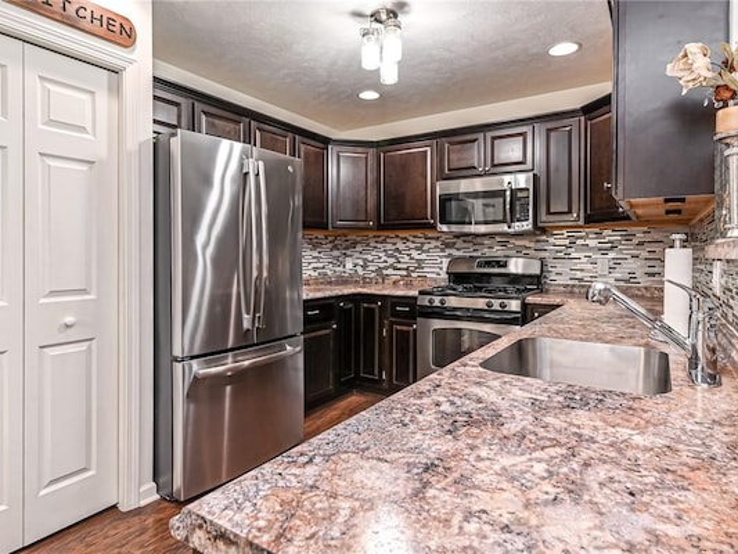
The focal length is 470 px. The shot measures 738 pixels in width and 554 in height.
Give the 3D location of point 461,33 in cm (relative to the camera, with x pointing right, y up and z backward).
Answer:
(51, 134, -258)

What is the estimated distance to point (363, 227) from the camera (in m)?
4.03

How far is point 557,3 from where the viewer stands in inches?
90.7

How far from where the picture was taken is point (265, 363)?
8.08 ft

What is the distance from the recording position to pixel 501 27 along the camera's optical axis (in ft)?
8.25

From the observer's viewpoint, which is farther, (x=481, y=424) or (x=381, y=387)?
(x=381, y=387)

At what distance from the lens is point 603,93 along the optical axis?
11.2 ft

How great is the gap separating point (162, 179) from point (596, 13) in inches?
90.9

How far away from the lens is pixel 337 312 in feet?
11.7

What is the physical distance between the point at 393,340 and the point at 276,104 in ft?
7.02

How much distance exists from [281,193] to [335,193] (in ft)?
4.76

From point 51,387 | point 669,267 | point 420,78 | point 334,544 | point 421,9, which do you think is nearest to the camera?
point 334,544

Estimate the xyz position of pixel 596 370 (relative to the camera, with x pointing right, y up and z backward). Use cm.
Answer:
(73, -30, -150)

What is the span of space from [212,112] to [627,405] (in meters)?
2.86

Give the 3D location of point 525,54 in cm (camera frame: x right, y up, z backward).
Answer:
(96, 136, -287)

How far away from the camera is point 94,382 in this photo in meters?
2.02

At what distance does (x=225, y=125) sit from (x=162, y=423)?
189 cm

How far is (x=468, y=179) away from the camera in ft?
11.8

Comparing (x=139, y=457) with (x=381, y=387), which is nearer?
(x=139, y=457)

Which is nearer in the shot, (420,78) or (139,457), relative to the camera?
(139,457)

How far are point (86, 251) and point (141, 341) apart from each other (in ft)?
1.50

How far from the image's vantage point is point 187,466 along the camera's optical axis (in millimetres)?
2132

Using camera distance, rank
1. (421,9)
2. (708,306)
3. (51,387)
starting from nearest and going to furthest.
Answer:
1. (708,306)
2. (51,387)
3. (421,9)
